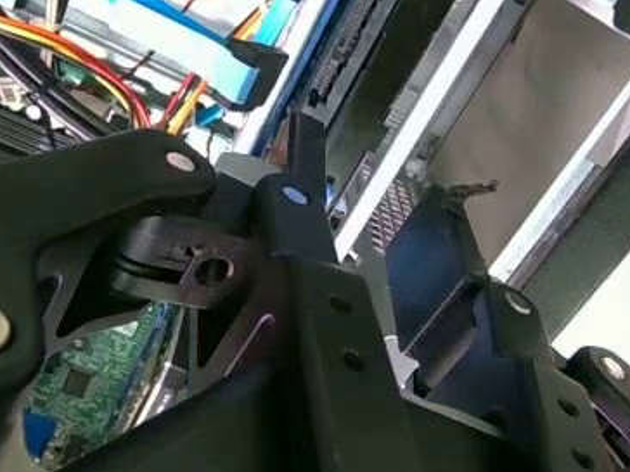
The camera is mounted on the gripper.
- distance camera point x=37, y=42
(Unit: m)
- 0.229 metres.
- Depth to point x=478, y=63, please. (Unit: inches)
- 12.8 inches.
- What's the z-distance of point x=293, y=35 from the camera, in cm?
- 18.3 centimetres.
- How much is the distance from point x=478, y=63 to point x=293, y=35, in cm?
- 16.9 centimetres.
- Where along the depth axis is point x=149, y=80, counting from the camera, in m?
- 0.334 metres.
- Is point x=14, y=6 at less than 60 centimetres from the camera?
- Yes.
